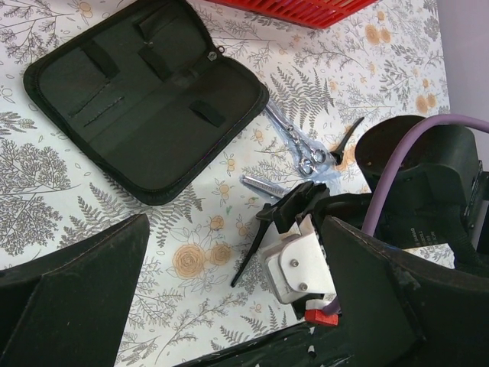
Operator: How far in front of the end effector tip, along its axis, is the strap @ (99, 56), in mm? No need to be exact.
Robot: Only counting the approach direction, the strap @ (99, 56) is forward of the fingertip plane by 222 millimeters.
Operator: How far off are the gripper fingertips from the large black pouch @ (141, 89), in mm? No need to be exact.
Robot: The distance from the fingertips to the large black pouch @ (141, 89) is 253 millimeters.
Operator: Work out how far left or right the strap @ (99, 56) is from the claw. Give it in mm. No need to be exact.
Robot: The horizontal offset in the image from the tool tip to the strap @ (99, 56) is 146 millimeters to the left.
